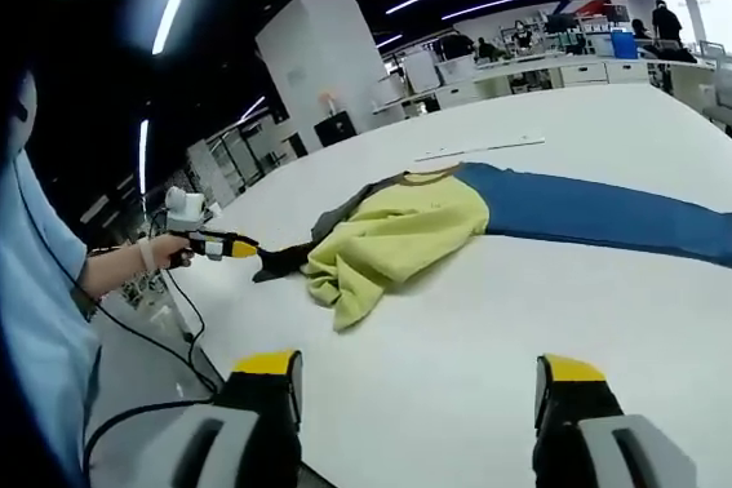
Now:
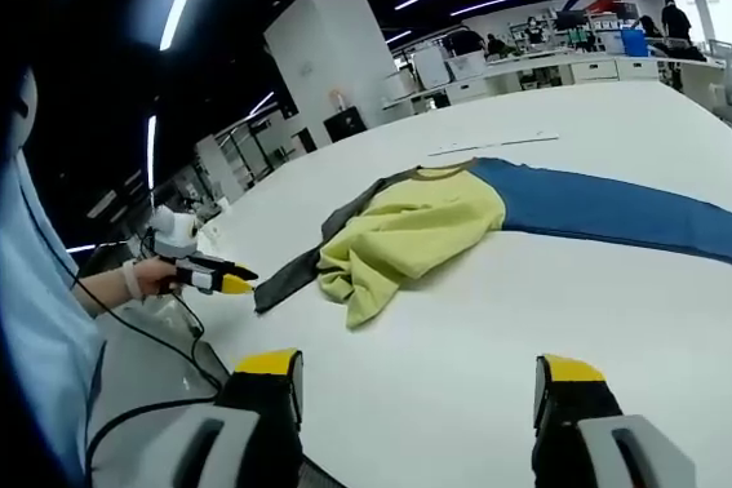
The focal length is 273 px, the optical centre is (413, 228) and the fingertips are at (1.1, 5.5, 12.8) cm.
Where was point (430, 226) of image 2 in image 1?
[415, 231]
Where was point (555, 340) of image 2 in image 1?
[545, 340]
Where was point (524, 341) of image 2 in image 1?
[509, 342]
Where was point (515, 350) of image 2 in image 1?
[500, 351]
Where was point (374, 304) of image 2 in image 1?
[361, 308]
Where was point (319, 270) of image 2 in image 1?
[307, 275]
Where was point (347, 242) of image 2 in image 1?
[334, 247]
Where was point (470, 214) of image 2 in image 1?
[455, 219]
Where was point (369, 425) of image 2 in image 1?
[359, 426]
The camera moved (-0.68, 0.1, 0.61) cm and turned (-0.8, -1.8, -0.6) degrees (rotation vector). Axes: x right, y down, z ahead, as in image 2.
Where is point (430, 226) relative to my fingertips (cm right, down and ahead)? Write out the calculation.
Match in image 1: (415, 231)
Lens distortion: small
Corrected for the turn = (415, 231) rotated by (0.8, 1.8, 0.6) degrees = (424, 227)
Parallax in x = 424 - 430 = -6 px, too small to triangulate
Depth ≈ 30.4 cm
Right of the camera = (x - centre x) * depth / focal length = (430 - 413) * 30.4 / 273 = 1.9 cm
Down from the camera = (y - centre y) * depth / focal length = (226 - 228) * 30.4 / 273 = -0.2 cm
Offset = (right, down, depth) - fingertips = (1.9, -0.2, 30.4) - (1.1, 5.5, 12.8) = (0.8, -5.7, 17.6) cm
Would the fingertips close on that exact spot? no
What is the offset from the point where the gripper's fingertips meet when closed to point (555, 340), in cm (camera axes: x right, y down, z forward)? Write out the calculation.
Match in image 1: (545, 340)
Lens distortion: too large to triangulate
Depth ≈ 15.5 cm
Right of the camera ≈ 9.6 cm
Down from the camera ≈ 7.5 cm
Offset = (right, down, depth) - fingertips = (9.6, 7.5, 15.5) - (1.1, 5.5, 12.8) = (8.5, 2.0, 2.7) cm
Would the fingertips close on that exact spot? no
